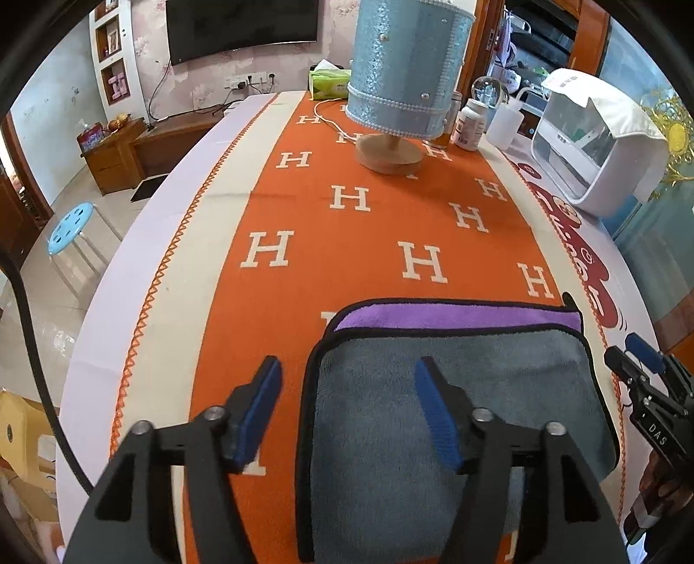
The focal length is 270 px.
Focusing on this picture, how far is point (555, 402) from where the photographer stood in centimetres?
16.3

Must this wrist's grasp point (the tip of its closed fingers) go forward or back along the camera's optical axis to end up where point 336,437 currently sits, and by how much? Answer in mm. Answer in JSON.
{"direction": "forward", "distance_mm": 19}

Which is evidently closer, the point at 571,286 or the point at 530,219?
the point at 571,286

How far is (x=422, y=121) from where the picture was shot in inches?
9.74

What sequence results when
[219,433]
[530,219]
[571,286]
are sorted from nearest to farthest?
[219,433] < [571,286] < [530,219]

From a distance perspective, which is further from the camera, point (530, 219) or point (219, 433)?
point (530, 219)

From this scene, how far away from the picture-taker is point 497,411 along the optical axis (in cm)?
16.4

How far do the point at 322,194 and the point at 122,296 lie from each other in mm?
250

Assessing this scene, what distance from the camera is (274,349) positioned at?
0.19m

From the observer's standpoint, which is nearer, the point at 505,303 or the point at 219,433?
the point at 219,433

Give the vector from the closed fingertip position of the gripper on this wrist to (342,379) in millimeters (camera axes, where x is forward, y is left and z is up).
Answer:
(42, 2, -23)

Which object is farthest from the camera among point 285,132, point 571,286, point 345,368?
point 285,132

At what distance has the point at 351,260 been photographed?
0.24 metres

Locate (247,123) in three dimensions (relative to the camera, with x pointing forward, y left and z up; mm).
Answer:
(419, 191, 332)

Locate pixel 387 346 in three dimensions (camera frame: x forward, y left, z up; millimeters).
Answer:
(191, -30, -38)

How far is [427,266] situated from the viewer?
9.71 inches

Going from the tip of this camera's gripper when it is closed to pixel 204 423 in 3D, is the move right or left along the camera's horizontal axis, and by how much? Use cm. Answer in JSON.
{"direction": "left", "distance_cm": 4.4}

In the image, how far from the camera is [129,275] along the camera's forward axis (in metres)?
0.22

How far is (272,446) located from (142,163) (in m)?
2.29

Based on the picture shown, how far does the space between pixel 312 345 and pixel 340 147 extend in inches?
12.24

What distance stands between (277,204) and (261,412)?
9.66 inches

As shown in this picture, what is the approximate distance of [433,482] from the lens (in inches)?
5.22

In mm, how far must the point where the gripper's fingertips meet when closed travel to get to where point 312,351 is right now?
56

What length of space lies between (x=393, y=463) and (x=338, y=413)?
0.05m

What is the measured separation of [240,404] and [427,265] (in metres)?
0.21

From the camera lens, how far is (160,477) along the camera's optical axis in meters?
0.05

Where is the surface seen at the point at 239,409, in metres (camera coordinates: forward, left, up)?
(0.078, 0.035, -0.038)
